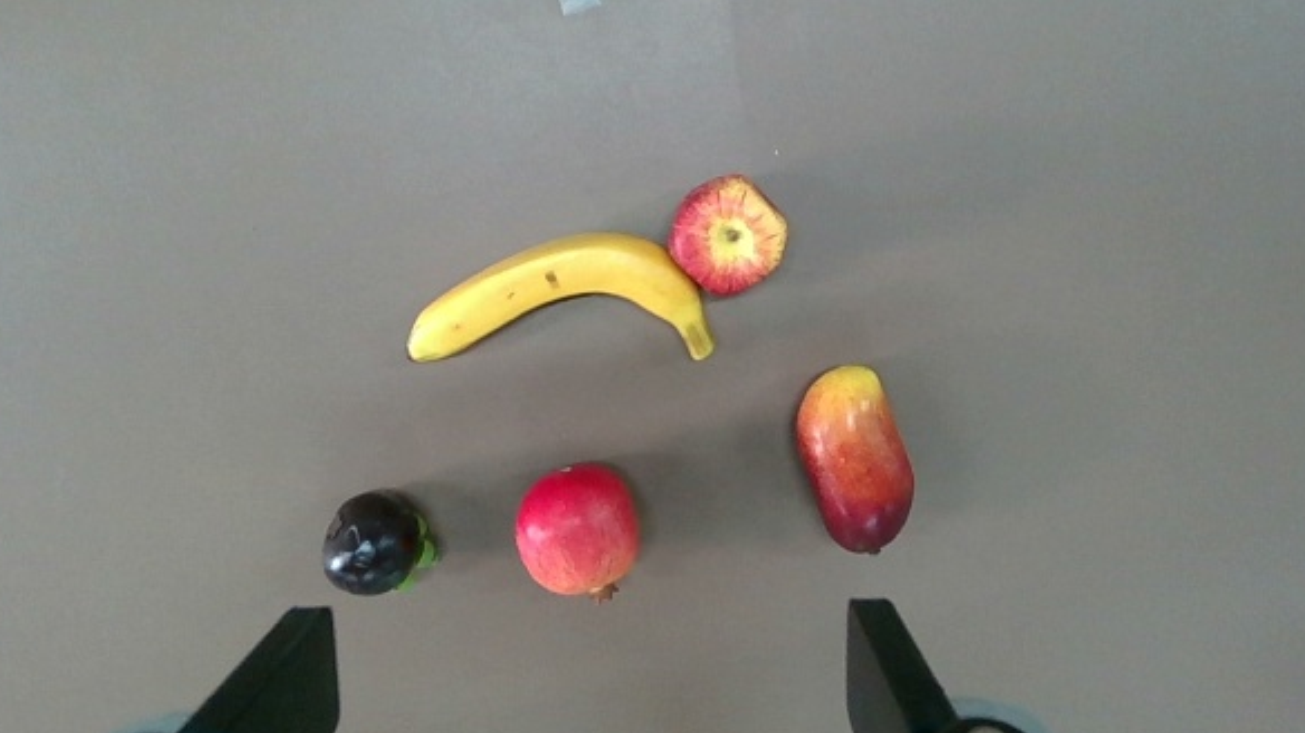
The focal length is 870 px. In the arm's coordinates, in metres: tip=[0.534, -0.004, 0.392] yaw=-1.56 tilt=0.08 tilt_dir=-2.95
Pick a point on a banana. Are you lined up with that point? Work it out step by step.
Banana: pixel (593, 262)
Going straight down, the gripper lands at: (626, 294)
Gap right in the picture ~ -0.020 m
Gap up in the picture ~ 0.021 m
Picture right, in the arm's axes = (cos(yaw), sin(yaw)) = (cos(-1.56), sin(-1.56)) = (0.011, -1.000)
Picture up, in the arm's axes = (-sin(yaw), cos(yaw)) = (1.000, 0.011)
Move = gap right * picture right + gap up * picture up = -0.020 * (0.011, -1.000) + 0.021 * (1.000, 0.011) = (0.021, 0.020) m
Goal = tip + move = (0.534, -0.004) + (0.021, 0.020) = (0.555, 0.016) m
Length of the move = sqrt(0.021**2 + 0.020**2) = 0.029 m
Lined up (within 0.02 m)? 0.029 >= 0.02, so no
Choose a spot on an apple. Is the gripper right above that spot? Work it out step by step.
Apple: pixel (727, 233)
Going straight down, the gripper lands at: (626, 294)
Gap right in the picture ~ 0.058 m
Gap up in the picture ~ 0.039 m
Picture right, in the arm's axes = (cos(yaw), sin(yaw)) = (cos(-1.56), sin(-1.56)) = (0.011, -1.000)
Picture up, in the arm's axes = (-sin(yaw), cos(yaw)) = (1.000, 0.011)
Move = gap right * picture right + gap up * picture up = 0.058 * (0.011, -1.000) + 0.039 * (1.000, 0.011) = (0.040, -0.058) m
Goal = tip + move = (0.534, -0.004) + (0.040, -0.058) = (0.574, -0.062) m
Length of the move = sqrt(0.040**2 + (-0.058)**2) = 0.070 m
Lined up (within 0.02 m)? 0.070 >= 0.02, so no
